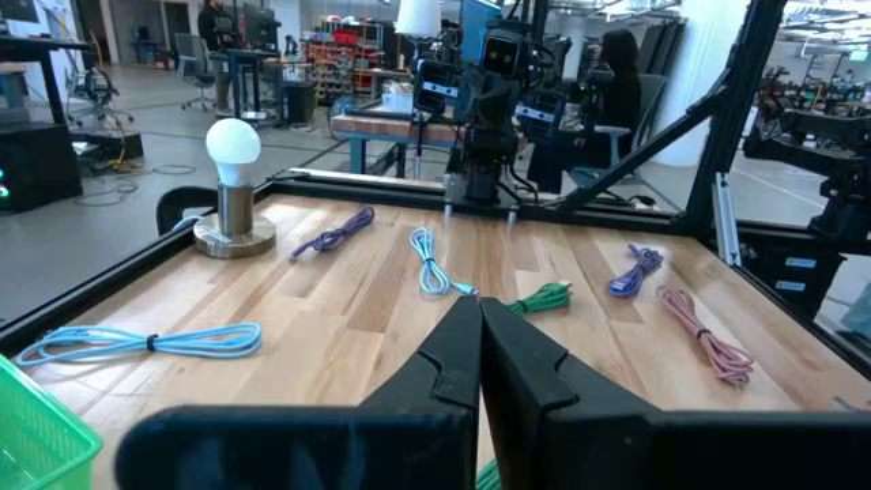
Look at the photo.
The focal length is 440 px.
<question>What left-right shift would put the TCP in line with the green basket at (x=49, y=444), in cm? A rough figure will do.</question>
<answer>Something like 23 cm to the left.</answer>
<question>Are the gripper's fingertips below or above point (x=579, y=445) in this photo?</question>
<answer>In the photo, the gripper's fingertips are above point (x=579, y=445).</answer>
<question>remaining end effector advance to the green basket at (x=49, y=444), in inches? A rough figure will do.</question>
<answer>4 in forward.</answer>
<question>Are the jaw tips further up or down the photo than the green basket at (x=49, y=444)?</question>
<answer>In the photo, the jaw tips appear further up.</answer>
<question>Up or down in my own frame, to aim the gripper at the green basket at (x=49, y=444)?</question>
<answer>Move down.</answer>
